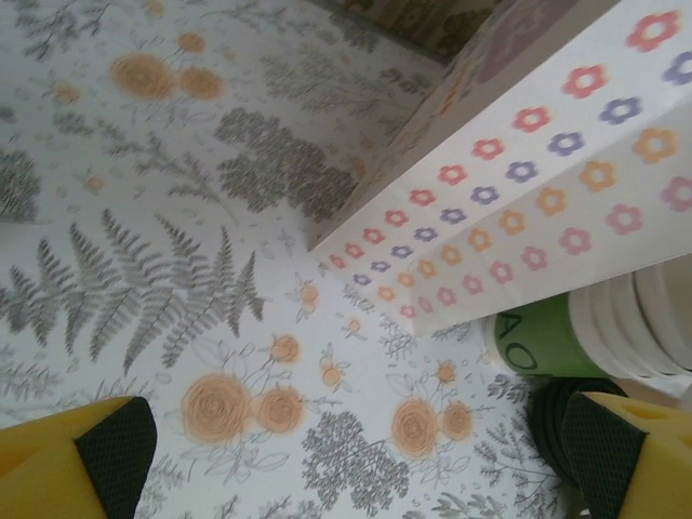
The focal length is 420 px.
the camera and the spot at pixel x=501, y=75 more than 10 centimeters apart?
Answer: Yes.
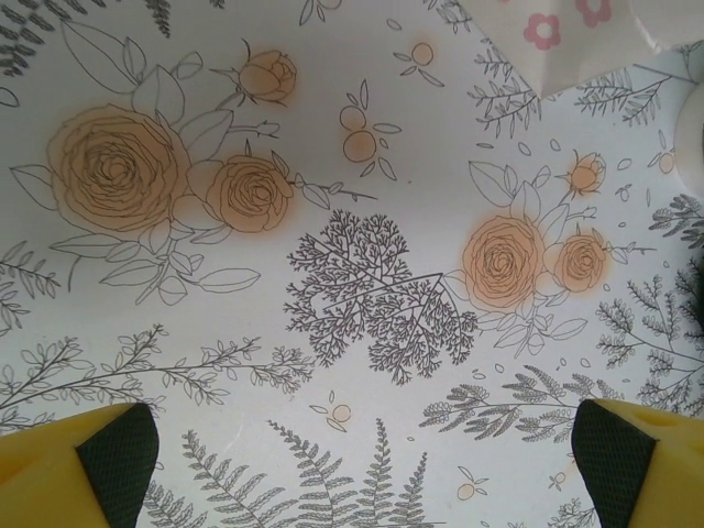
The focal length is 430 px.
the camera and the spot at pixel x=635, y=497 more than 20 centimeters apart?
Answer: No.
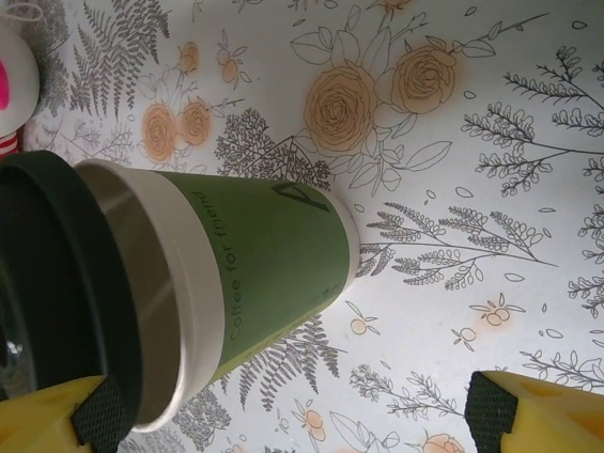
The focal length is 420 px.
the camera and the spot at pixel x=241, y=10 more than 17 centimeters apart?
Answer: Yes.
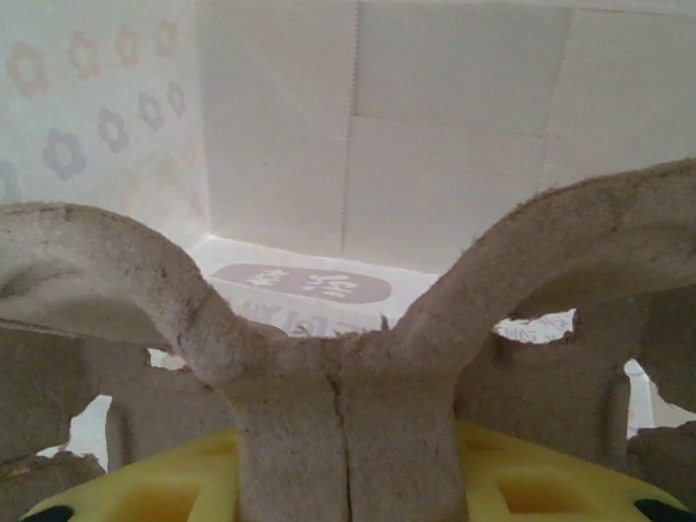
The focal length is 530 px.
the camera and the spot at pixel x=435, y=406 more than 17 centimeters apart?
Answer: No.
